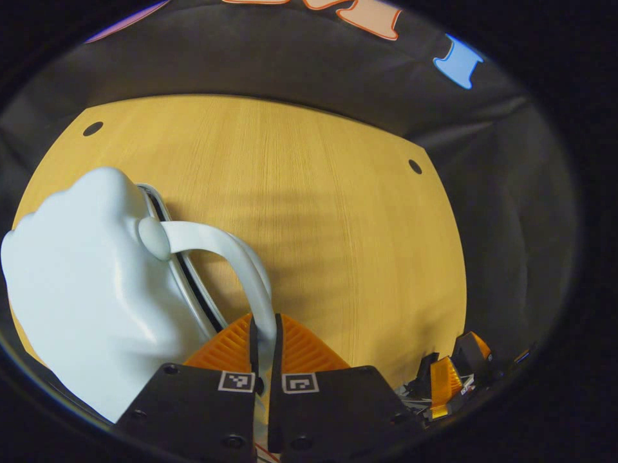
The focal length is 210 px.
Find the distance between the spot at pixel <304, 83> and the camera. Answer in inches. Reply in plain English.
The distance from the camera to the spot at pixel <304, 83> is 13.3 inches.
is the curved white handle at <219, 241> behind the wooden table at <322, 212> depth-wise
nope
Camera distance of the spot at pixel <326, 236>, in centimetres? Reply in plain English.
The spot at pixel <326, 236> lies at roughly 31.1 centimetres from the camera.
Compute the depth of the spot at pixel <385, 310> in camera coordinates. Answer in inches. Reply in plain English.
Along the camera's viewing axis, the spot at pixel <385, 310> is 12.3 inches out.
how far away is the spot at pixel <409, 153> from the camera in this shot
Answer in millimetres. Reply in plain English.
Relative to the camera, the spot at pixel <409, 153> sits at a depth of 523 millimetres.
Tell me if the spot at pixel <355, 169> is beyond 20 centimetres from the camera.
yep
